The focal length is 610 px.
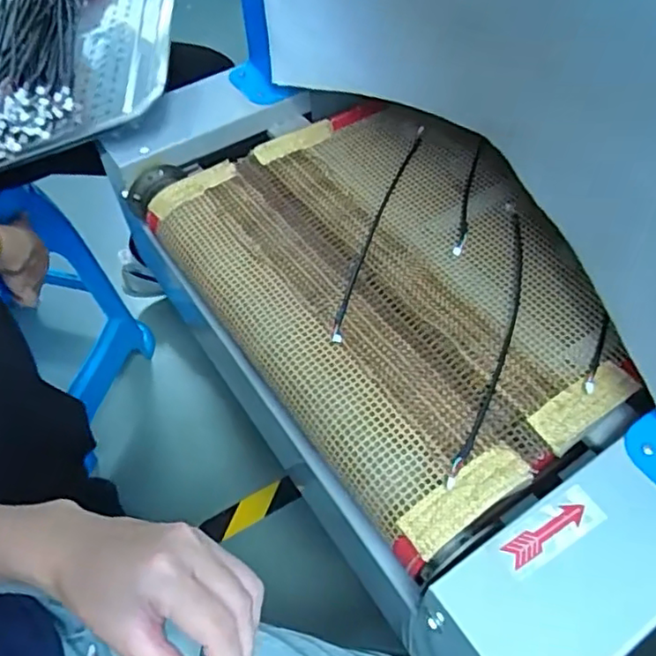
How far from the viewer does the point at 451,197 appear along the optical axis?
1.811ft

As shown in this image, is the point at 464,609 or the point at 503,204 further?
the point at 503,204

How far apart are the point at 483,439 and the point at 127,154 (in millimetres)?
417

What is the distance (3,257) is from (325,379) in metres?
0.461

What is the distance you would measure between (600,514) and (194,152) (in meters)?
0.482

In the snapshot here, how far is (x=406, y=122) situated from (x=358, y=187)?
99 mm

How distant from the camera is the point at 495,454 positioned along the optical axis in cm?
40.0

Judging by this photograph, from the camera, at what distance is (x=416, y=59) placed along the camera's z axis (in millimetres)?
545

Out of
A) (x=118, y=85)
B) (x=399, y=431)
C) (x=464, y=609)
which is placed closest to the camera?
(x=464, y=609)

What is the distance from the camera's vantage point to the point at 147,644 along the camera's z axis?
0.277m

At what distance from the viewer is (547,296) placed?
0.475 meters

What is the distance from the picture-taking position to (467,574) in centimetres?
34.8

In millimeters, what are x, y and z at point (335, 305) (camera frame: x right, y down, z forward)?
(6, -18, 477)

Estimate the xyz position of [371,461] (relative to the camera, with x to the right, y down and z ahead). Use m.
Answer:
(0.029, 0.089, 0.405)

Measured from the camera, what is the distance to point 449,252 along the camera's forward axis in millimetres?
507

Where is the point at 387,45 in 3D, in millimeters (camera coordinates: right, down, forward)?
(54, -256, 548)

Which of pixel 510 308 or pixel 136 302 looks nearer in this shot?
pixel 510 308

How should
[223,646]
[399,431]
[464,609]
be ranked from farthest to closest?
1. [399,431]
2. [464,609]
3. [223,646]

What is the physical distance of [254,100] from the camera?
63.0 cm

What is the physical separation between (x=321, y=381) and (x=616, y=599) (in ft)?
0.743

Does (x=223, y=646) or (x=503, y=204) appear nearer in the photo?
(x=223, y=646)

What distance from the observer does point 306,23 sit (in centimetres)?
58.3

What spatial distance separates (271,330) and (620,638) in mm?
302
